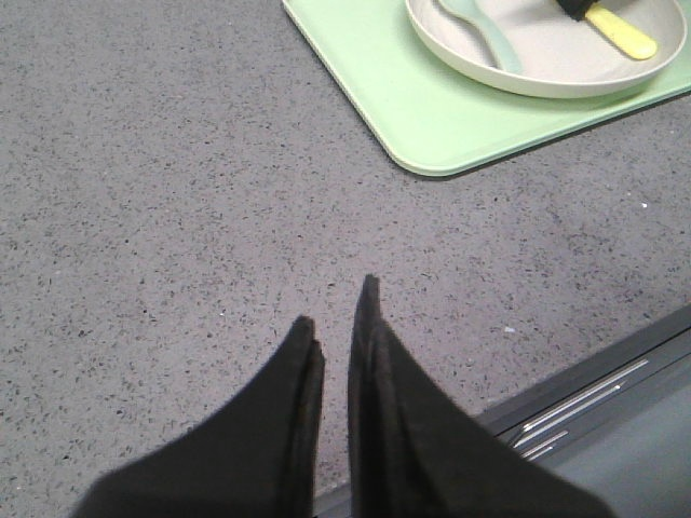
(1) Does the surface at x=327, y=449 or the surface at x=234, y=459 sit farther from the camera?
(A) the surface at x=327, y=449
(B) the surface at x=234, y=459
Solution: (A) the surface at x=327, y=449
(2) Does the surface at x=418, y=420 or the surface at x=588, y=230 sit farther from the camera?
(A) the surface at x=588, y=230
(B) the surface at x=418, y=420
Solution: (A) the surface at x=588, y=230
(3) Does the surface at x=427, y=254 or the surface at x=583, y=126 sit farther from the camera?
(A) the surface at x=427, y=254
(B) the surface at x=583, y=126
Solution: (B) the surface at x=583, y=126
(4) Report the depth value at the surface at x=549, y=313.
(A) 29.5cm
(B) 55.6cm
(C) 15.7cm
(D) 104.7cm
Solution: (A) 29.5cm
(5) I need the actual distance from the surface at x=588, y=230 to the surface at x=327, y=449, not the on-screen one.
(A) 10.9cm
(B) 20.6cm
Solution: (B) 20.6cm
